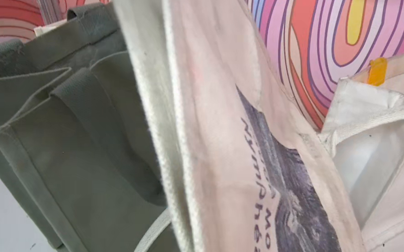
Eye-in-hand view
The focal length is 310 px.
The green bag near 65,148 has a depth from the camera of 28 centimetres.
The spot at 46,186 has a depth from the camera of 27 centimetres.
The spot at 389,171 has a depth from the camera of 37 centimetres.
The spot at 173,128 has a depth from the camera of 10 centimetres.
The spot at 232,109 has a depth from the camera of 13 centimetres.
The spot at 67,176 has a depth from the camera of 28 centimetres.
